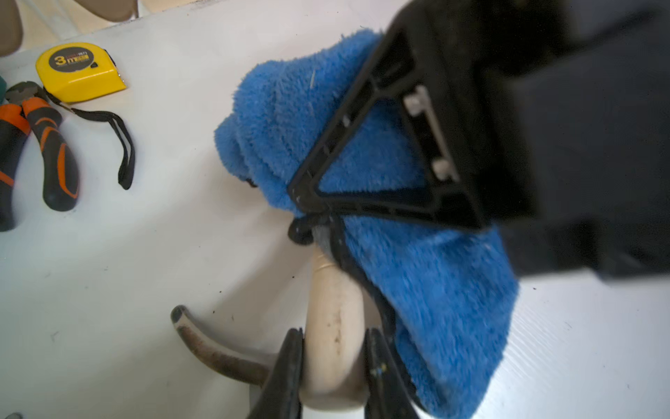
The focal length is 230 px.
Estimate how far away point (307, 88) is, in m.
0.08
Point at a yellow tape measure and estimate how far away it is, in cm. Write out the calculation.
Pixel: (77, 73)
Edges: (71, 43), (87, 99)
Span in the image = √((87 − 71)² + (99 − 43)²) = 58 px
True span ≈ 5.6 cm
Depth = focal length × true span / span in the image = 230 × 5.6 / 58 = 22.2 cm
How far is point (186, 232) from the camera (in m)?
0.18
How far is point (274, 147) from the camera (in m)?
0.10
